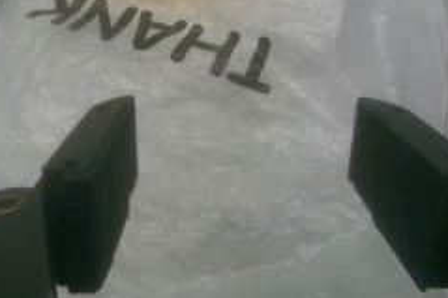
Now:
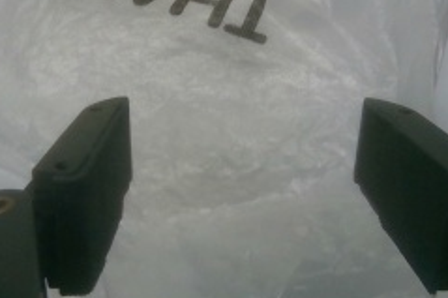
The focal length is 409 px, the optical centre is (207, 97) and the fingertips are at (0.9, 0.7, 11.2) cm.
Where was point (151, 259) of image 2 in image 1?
out of view
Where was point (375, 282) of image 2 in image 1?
out of view
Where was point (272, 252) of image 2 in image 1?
out of view
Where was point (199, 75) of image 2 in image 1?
[201, 127]
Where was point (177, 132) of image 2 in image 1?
[178, 189]
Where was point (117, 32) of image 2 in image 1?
[115, 78]
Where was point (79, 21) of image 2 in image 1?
[76, 65]
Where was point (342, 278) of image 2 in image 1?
out of view
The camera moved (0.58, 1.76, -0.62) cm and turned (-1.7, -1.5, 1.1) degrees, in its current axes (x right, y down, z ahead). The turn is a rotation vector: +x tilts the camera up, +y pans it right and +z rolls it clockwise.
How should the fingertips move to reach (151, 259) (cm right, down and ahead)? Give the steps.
In image 1: out of view, so can't triangulate
Estimated depth: about 14.4 cm
Right of the camera = (x - centre x) * depth / focal length = (151 - 207) * 14.4 / 409 = -2.0 cm
Down from the camera = (y - centre y) * depth / focal length = (259 - 97) * 14.4 / 409 = 5.7 cm
From the fingertips = (right, down, depth) - fingertips = (-2.0, 5.7, 14.4) - (0.9, 0.7, 11.2) = (-2.9, 5.0, 3.2) cm
Between the fingers? no
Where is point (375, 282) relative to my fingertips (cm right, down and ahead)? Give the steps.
In image 1: out of view, so can't triangulate
Estimated depth: about 13.9 cm
Right of the camera = (x - centre x) * depth / focal length = (375 - 207) * 13.9 / 409 = 5.7 cm
Down from the camera = (y - centre y) * depth / focal length = (282 - 97) * 13.9 / 409 = 6.3 cm
From the fingertips = (right, down, depth) - fingertips = (5.7, 6.3, 13.9) - (0.9, 0.7, 11.2) = (4.8, 5.6, 2.7) cm
Between the fingers? no
